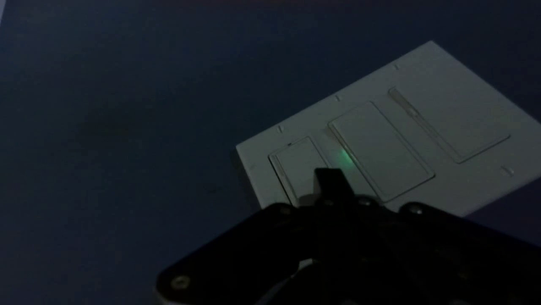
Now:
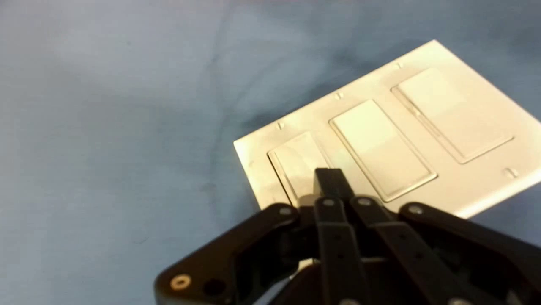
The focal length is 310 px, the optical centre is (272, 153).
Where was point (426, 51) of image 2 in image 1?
[423, 52]
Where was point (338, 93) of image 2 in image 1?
[337, 96]
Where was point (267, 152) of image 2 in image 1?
[268, 155]
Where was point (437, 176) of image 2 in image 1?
[434, 175]
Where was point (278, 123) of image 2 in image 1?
[278, 126]
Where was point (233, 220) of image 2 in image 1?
[237, 222]
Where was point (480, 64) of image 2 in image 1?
[478, 63]
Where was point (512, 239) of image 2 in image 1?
on the gripper
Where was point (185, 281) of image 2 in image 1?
on the gripper
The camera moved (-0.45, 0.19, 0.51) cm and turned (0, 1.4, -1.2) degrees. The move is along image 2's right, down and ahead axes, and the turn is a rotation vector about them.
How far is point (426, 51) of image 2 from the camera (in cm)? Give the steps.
Same point in image 1: (423, 52)
Lens distortion: small
With the camera's turn undone = (423, 52) rotated by (0, -1.4, 1.2) degrees = (416, 56)
Shift in x = 416 - 426 = -10 px
Pixels from centre = 416 - 272 = 144 px
Depth = (focal length * move right - pixels from centre * move ahead) / shift = (310 * (-0.45) - 144 * 0.51) / (-10) = (-139.5 - 73.44) / (-10) = -212.94 / (-10) = 21.3 cm
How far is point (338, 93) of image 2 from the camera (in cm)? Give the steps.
Same point in image 1: (337, 96)
Lens distortion: small
With the camera's turn undone = (337, 96) rotated by (0, -1.4, 1.2) degrees = (330, 98)
Shift in x = 330 - 338 = -8 px, too small to triangulate
Estimated depth: about 21.8 cm
